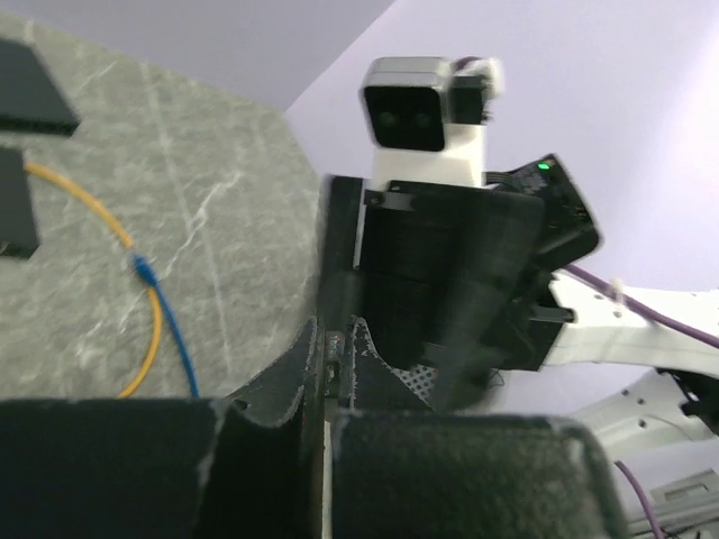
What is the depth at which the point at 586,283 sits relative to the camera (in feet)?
1.154

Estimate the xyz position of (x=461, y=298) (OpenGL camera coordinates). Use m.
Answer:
(0.044, -0.011, -0.188)

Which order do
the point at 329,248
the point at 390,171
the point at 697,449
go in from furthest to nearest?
the point at 697,449, the point at 390,171, the point at 329,248

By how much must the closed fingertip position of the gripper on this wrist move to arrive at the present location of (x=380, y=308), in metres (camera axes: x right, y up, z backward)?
(0.017, 0.000, -0.072)

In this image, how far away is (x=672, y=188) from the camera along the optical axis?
0.661 m

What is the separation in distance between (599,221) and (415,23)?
48.7cm

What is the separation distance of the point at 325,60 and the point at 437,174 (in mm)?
759

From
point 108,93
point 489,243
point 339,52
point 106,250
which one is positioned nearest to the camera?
point 489,243

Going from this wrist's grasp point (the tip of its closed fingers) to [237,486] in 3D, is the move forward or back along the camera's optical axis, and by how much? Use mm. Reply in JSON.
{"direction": "back", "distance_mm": 112}

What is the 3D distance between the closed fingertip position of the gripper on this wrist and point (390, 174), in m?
0.111

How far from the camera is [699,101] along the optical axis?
635 millimetres

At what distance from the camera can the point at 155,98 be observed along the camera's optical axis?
61.4cm

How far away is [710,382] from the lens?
1.282 feet

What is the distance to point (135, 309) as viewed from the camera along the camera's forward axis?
41.1 cm

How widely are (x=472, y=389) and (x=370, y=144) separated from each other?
73.9cm

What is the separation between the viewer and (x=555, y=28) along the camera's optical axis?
0.709 m

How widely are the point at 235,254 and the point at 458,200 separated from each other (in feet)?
1.352

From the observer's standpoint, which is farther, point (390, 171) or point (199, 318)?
point (199, 318)

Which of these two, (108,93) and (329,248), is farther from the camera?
(108,93)

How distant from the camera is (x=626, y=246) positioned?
69.7 centimetres

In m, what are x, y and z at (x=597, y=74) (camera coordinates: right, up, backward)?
(0.380, 0.314, -0.690)

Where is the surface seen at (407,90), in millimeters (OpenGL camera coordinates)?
(23, 84, -203)

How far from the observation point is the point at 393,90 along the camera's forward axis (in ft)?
0.676

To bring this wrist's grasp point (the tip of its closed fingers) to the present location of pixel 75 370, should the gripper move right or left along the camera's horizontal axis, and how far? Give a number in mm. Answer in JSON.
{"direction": "left", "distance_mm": 215}

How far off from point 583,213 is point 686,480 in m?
0.644

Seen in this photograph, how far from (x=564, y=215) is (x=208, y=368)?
0.350 meters

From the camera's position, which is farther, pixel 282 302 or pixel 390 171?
pixel 282 302
